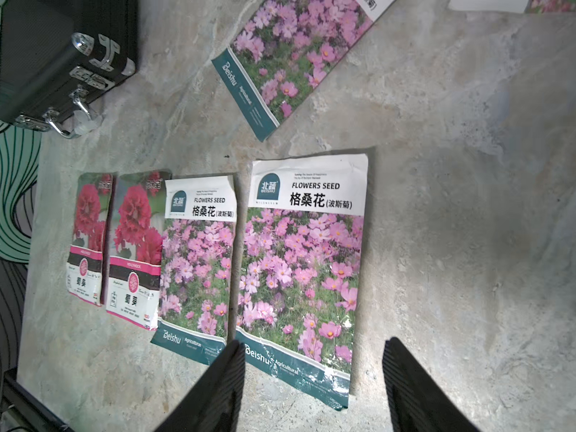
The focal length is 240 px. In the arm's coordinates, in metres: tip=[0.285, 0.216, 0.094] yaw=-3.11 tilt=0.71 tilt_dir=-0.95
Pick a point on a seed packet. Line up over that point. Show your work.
Seed packet: pixel (199, 201)
Where the gripper would land: (364, 301)
Gap right in the picture ≈ -0.168 m
Gap up in the picture ≈ 0.078 m
Picture right, in the arm's axes = (cos(yaw), sin(yaw)) = (cos(-3.11), sin(-3.11)) = (-1.000, -0.032)
Picture up, in the arm's axes = (-sin(yaw), cos(yaw)) = (0.032, -1.000)
Move = gap right * picture right + gap up * picture up = -0.168 * (-1.000, -0.032) + 0.078 * (0.032, -1.000) = (0.170, -0.073) m
Target = tip + move = (0.285, 0.216) + (0.170, -0.073) = (0.455, 0.143) m
Length of the move = sqrt(0.170^2 + (-0.073)^2) = 0.185 m
Lined up already (within 0.02 m)? 0.185 >= 0.02, so no
